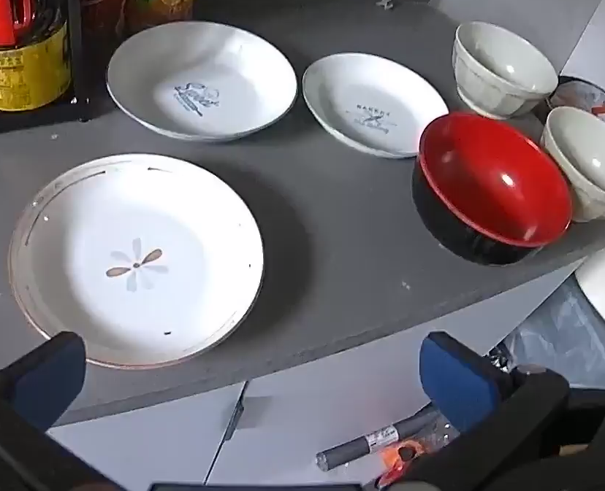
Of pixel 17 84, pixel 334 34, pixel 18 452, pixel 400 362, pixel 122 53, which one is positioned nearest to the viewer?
pixel 18 452

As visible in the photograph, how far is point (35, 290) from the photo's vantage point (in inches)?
14.59

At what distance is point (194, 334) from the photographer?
39.0 centimetres

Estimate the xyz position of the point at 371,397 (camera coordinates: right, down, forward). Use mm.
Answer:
(99, 215, 743)

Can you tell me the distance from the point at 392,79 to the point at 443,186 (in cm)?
17.5

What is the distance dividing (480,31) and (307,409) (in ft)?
1.806

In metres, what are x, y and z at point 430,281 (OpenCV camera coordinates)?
(0.118, 0.034, 0.489)

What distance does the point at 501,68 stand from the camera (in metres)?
0.702

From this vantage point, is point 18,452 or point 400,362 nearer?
point 18,452

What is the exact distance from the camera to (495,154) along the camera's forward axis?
540 mm

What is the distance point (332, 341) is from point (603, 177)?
0.430 meters

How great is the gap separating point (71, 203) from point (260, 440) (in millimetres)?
432

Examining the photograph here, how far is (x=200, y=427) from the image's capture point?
0.518m

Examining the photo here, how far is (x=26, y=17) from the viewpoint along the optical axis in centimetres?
40.7

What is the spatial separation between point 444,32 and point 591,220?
38.1cm

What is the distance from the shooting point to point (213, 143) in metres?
0.526

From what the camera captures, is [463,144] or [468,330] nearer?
[463,144]

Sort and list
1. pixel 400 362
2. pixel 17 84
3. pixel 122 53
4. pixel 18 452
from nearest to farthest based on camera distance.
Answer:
pixel 18 452
pixel 17 84
pixel 122 53
pixel 400 362

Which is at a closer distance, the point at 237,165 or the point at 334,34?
the point at 237,165

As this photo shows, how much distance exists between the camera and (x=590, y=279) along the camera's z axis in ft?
2.758

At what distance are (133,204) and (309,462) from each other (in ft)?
2.757

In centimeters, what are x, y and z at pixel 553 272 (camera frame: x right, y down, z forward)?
(30.6, 3.6, 60.9)

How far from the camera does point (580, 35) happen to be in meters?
1.119
